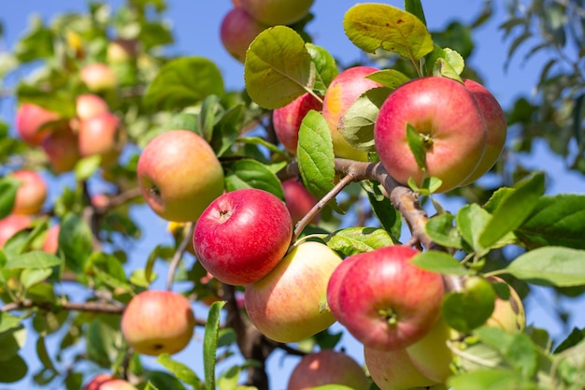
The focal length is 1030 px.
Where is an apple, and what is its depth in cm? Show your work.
Location: (435, 129)
Edge pixels: (378, 115), (485, 148)
Apparent span = sqrt((485 - 378)^2 + (148 - 115)^2) = 112 px
True span ≈ 6.6 cm
Depth = focal length * true span / apparent span = 1030 * 6.6 / 112 = 60.7 cm
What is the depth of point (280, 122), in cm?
79.2
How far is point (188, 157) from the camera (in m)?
0.80
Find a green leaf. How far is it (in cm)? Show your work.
Location: (278, 67)
Edge pixels: (271, 108), (284, 26)
Apparent span = sqrt((284 - 271)^2 + (108 - 26)^2) = 83 px
True span ≈ 6.0 cm
Depth = focal length * true span / apparent span = 1030 * 6.0 / 83 = 74.5 cm
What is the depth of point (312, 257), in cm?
65.7
